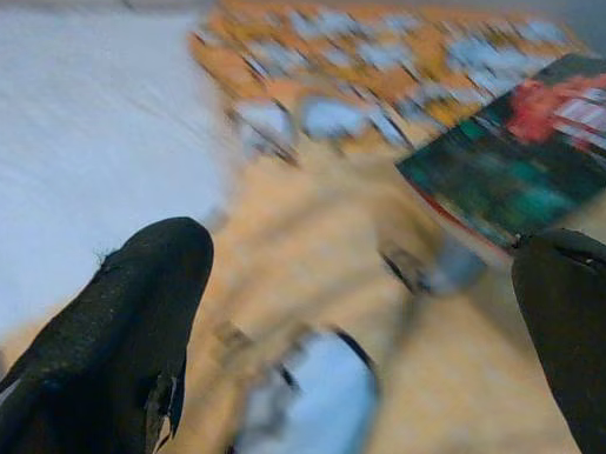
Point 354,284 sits 37.0 centimeters from the camera.
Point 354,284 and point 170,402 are 29.4 centimeters apart.
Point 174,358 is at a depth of 8.4 centimeters.
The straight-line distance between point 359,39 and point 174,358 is 102.9 centimeters.
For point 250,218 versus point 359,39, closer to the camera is point 250,218.
